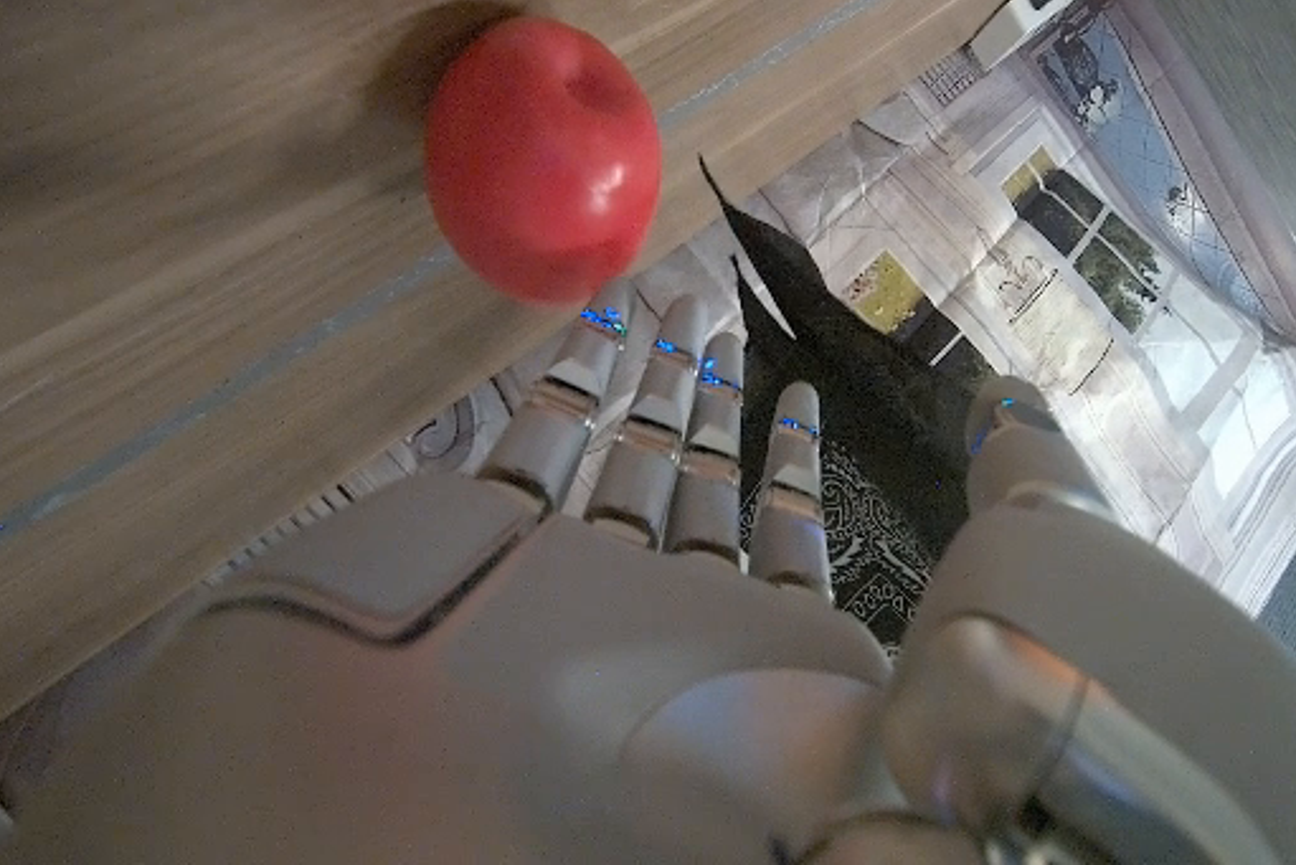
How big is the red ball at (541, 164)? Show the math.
Real span ≈ 7.6 cm
Opposite edges: (460, 257), (626, 69)
Span in pixels = sqrt((626 - 460)^2 + (257 - 69)^2) = 251 px
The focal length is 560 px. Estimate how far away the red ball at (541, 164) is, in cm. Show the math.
Distance = focal length * real span / span in pixels = 560 * 7.6 / 251 = 17.0 cm
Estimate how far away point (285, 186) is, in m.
0.17
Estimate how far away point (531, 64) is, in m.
0.16
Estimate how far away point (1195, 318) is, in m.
0.75
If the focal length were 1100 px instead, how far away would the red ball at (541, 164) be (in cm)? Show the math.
Distance = focal length * real span / span in pixels = 1100 * 7.6 / 251 = 33.3 cm
